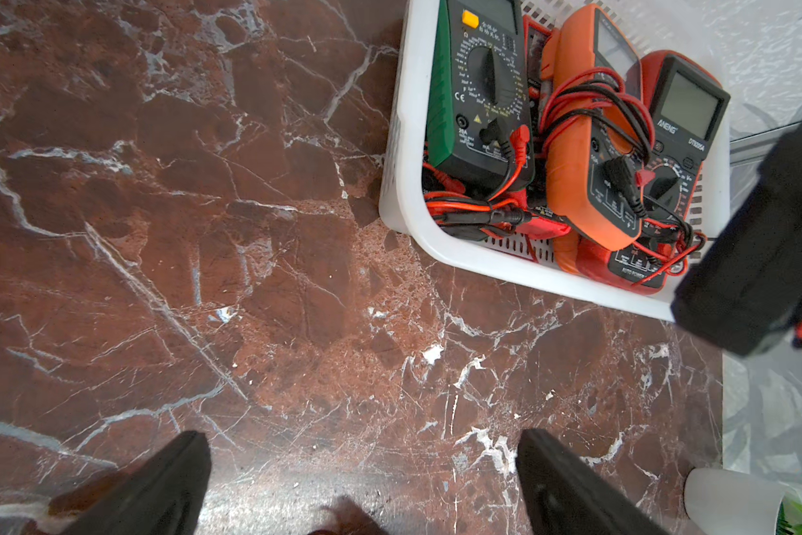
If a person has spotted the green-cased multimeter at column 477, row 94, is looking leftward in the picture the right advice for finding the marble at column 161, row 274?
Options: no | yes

yes

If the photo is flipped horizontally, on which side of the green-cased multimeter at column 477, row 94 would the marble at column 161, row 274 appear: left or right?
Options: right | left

right

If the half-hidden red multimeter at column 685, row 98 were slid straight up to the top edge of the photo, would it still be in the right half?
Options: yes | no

yes

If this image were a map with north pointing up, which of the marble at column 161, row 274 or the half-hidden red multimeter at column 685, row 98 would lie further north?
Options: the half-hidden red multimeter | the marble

the half-hidden red multimeter

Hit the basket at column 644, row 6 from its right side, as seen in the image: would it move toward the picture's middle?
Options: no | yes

yes

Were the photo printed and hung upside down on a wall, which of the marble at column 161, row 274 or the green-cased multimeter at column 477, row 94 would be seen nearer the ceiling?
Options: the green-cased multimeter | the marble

the marble

